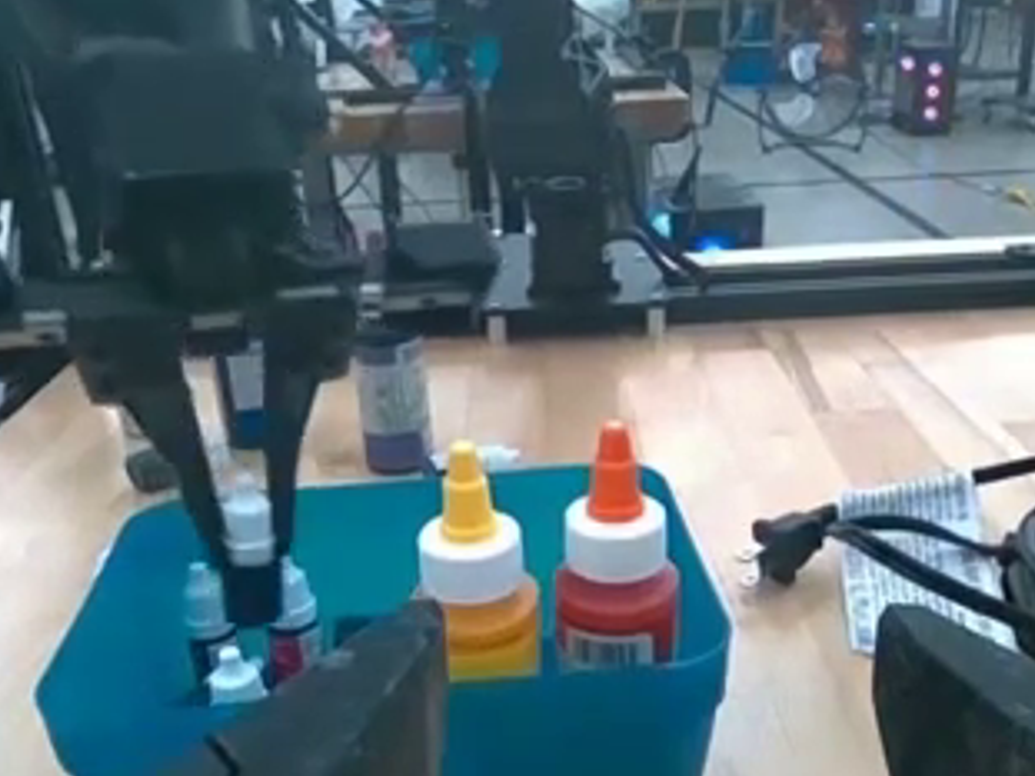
I need the length of the red-capped bottle at 617,581.
0.063 m
is the red-capped bottle at 617,581 thinner than 0.06 m across
Yes or no?
Yes
distance from camera to the teal tray at 574,747?
0.279 m
Give the 3D distance separating the cap at 470,547 and the teal tray at 574,747.
0.058 m
